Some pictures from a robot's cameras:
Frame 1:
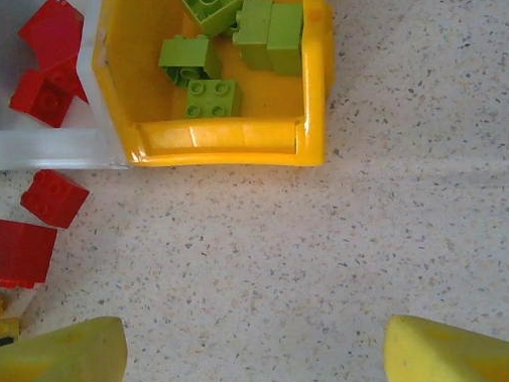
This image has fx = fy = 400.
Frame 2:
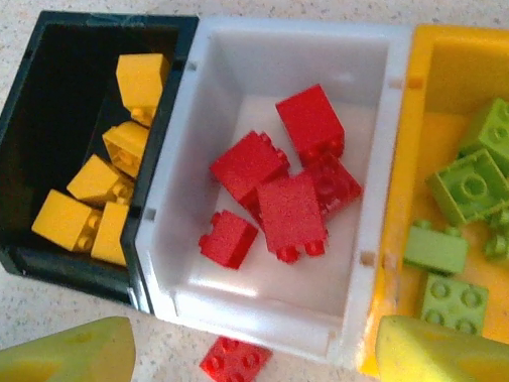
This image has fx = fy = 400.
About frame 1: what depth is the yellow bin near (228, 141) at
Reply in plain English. I'd estimate 22.1 centimeters.
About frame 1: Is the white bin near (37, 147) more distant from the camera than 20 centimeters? Yep
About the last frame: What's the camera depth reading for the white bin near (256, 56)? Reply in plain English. That's 24.1 centimeters.
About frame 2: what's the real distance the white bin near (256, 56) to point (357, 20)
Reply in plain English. Estimated: 10.9 centimeters.
